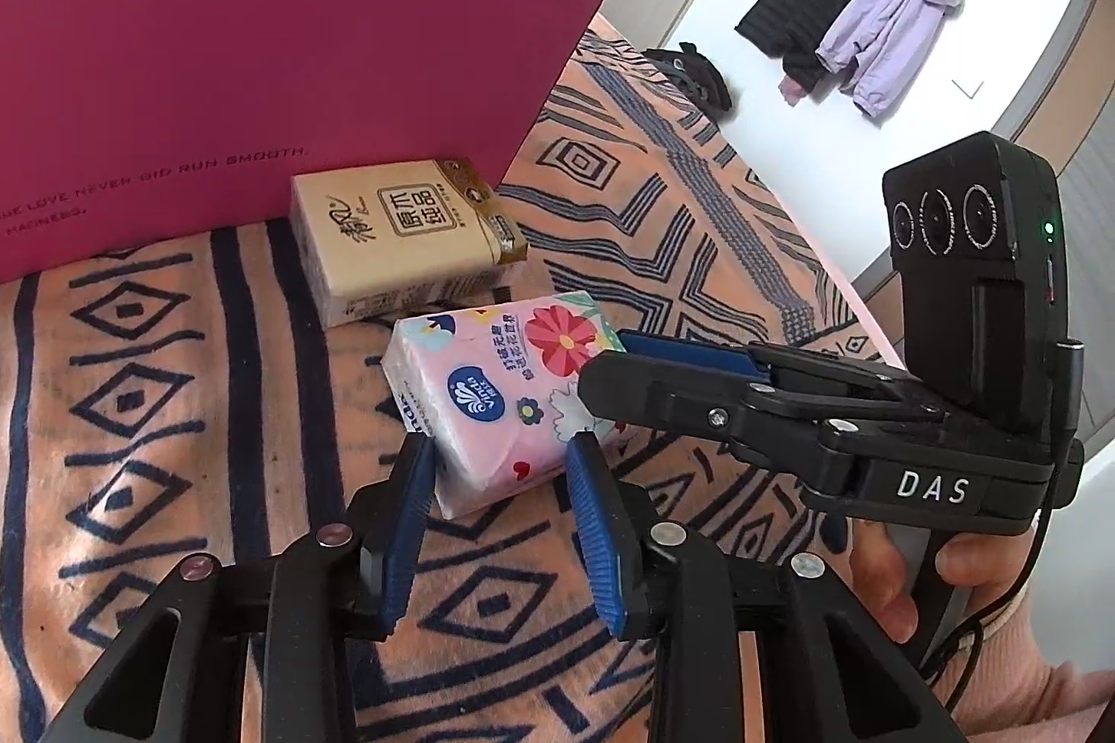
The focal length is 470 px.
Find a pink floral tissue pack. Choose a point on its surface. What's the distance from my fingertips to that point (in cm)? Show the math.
Where the fingertips would meet: pixel (503, 450), depth ≈ 13.1 cm
Pink floral tissue pack: pixel (486, 382), depth ≈ 12.5 cm
Ahead = object depth - fingertip depth = 12.5 - 13.1 = -0.6 cm
Right of the fingertips ≈ -0.5 cm
Down from the fingertips ≈ -2.0 cm
Distance = √(ahead² + right² + down²) = √((-0.6)² + (-0.5)² + (-2.0)²) = 2.1 cm
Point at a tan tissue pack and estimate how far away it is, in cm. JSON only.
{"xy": [392, 237], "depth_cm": 14.4}
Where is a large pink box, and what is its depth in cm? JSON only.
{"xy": [230, 94], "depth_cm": 10.7}
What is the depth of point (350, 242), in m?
0.137
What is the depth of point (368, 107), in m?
0.139
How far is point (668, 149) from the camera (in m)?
0.332
